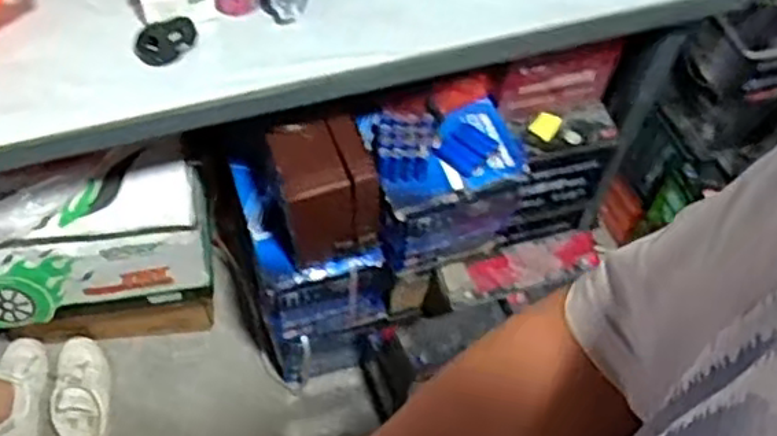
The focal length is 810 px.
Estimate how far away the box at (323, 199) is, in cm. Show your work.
Edges: (311, 118), (346, 255)
Actual size: about 21.0 cm
Size in the image = sqrt((346 - 311)^2 + (255 - 118)^2) = 141 px
Distance from the camera = focal length * actual size / size in the image = 810 * 21.0 / 141 = 120.6 cm
